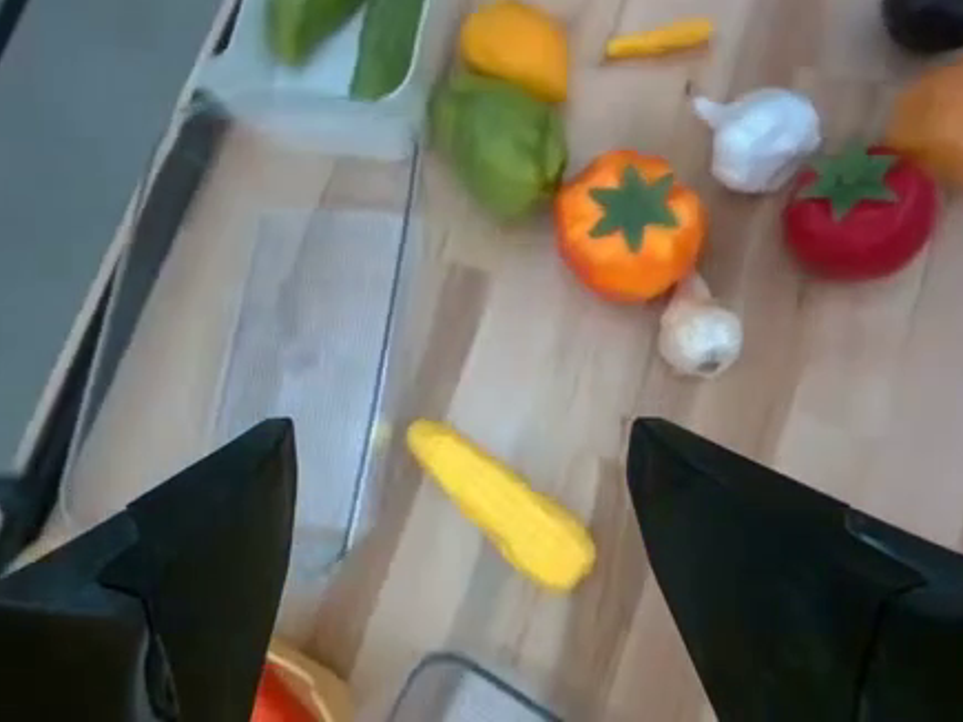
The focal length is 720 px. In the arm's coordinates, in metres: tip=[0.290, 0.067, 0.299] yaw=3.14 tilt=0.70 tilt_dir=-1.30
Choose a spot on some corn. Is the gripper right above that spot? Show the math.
Corn: pixel (539, 537)
Where the gripper would land: (538, 534)
Offset right in the picture ~ 0.001 m
Offset up in the picture ~ -0.001 m
Picture right, in the arm's axes = (cos(yaw), sin(yaw)) = (cos(3.14), sin(3.14)) = (-1.000, 0.002)
Picture up, in the arm's axes = (-sin(yaw), cos(yaw)) = (-0.002, -1.000)
Move = offset right * picture right + offset up * picture up = 0.001 * (-1.000, 0.002) + (-0.001) * (-0.002, -1.000) = (-0.001, 0.001) m
Goal = tip + move = (0.290, 0.067) + (-0.001, 0.001) = (0.289, 0.068) m
Length of the move = sqrt((-0.001)**2 + 0.001**2) = 0.001 m
Lined up (within 0.02 m)? 0.001 < 0.02, so yes
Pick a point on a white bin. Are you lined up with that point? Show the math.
White bin: pixel (293, 102)
Where the gripper would land: (538, 534)
Offset right in the picture ~ -0.118 m
Offset up in the picture ~ 0.237 m
Picture right, in the arm's axes = (cos(yaw), sin(yaw)) = (cos(3.14), sin(3.14)) = (-1.000, 0.002)
Picture up, in the arm's axes = (-sin(yaw), cos(yaw)) = (-0.002, -1.000)
Move = offset right * picture right + offset up * picture up = -0.118 * (-1.000, 0.002) + 0.237 * (-0.002, -1.000) = (0.118, -0.237) m
Goal = tip + move = (0.290, 0.067) + (0.118, -0.237) = (0.408, -0.170) m
Length of the move = sqrt(0.118**2 + (-0.237)**2) = 0.265 m
Lined up (within 0.02 m)? 0.265 >= 0.02, so no
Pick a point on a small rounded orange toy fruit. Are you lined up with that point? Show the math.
Small rounded orange toy fruit: pixel (627, 211)
Where the gripper would land: (538, 534)
Offset right in the picture ~ 0.058 m
Offset up in the picture ~ 0.159 m
Picture right, in the arm's axes = (cos(yaw), sin(yaw)) = (cos(3.14), sin(3.14)) = (-1.000, 0.002)
Picture up, in the arm's axes = (-sin(yaw), cos(yaw)) = (-0.002, -1.000)
Move = offset right * picture right + offset up * picture up = 0.058 * (-1.000, 0.002) + 0.159 * (-0.002, -1.000) = (-0.058, -0.159) m
Goal = tip + move = (0.290, 0.067) + (-0.058, -0.159) = (0.232, -0.092) m
Length of the move = sqrt((-0.058)**2 + (-0.159)**2) = 0.169 m
Lined up (within 0.02 m)? 0.169 >= 0.02, so no
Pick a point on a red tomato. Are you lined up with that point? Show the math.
Red tomato: pixel (864, 209)
Where the gripper would land: (538, 534)
Offset right in the picture ~ 0.166 m
Offset up in the picture ~ 0.145 m
Picture right, in the arm's axes = (cos(yaw), sin(yaw)) = (cos(3.14), sin(3.14)) = (-1.000, 0.002)
Picture up, in the arm's axes = (-sin(yaw), cos(yaw)) = (-0.002, -1.000)
Move = offset right * picture right + offset up * picture up = 0.166 * (-1.000, 0.002) + 0.145 * (-0.002, -1.000) = (-0.166, -0.145) m
Goal = tip + move = (0.290, 0.067) + (-0.166, -0.145) = (0.124, -0.078) m
Length of the move = sqrt((-0.166)**2 + (-0.145)**2) = 0.220 m
Lined up (within 0.02 m)? 0.220 >= 0.02, so no
